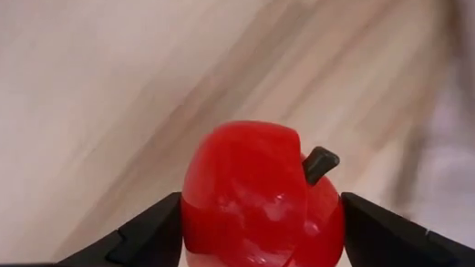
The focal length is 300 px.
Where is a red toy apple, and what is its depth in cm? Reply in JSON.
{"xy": [263, 210], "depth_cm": 8.3}
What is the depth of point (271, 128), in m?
0.097
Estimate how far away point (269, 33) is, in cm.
16.8
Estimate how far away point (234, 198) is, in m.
0.085
